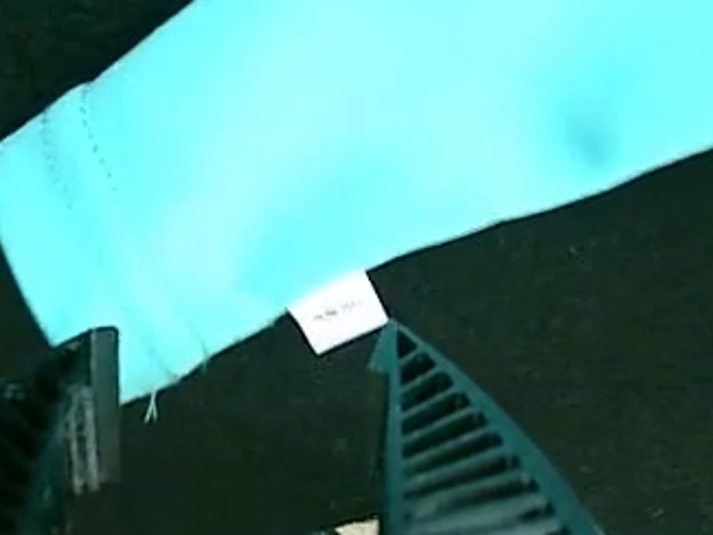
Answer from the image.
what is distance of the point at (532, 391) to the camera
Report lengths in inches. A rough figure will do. Looks like 8 in.
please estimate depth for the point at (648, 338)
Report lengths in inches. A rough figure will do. It's about 8 in away.
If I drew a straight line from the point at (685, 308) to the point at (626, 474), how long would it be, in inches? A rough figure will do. Straight line: 2 in.
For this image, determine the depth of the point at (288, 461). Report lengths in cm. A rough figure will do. It's roughly 21 cm from the lens.
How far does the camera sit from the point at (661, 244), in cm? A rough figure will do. Around 19 cm.
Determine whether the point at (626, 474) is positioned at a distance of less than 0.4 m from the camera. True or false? True
